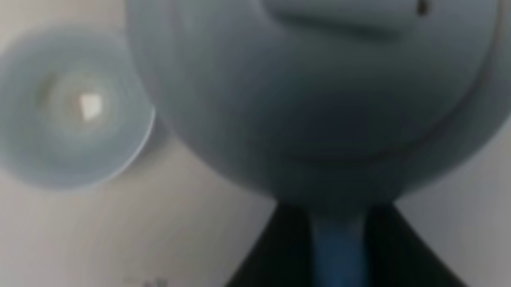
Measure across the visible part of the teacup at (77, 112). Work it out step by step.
True size: about 5.9 cm
Endpoints: (77, 29), (77, 186)
Apparent size = 186 - 29 = 157 px
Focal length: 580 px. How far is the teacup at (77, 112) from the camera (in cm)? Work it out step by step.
Distance = focal length * true size / apparent size = 580 * 5.9 / 157 = 21.8 cm
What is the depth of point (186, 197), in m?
0.25
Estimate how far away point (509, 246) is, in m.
0.29
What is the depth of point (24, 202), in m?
0.23
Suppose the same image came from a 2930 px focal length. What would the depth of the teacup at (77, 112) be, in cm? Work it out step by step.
Distance = focal length * true size / apparent size = 2930 * 5.9 / 157 = 110.1 cm
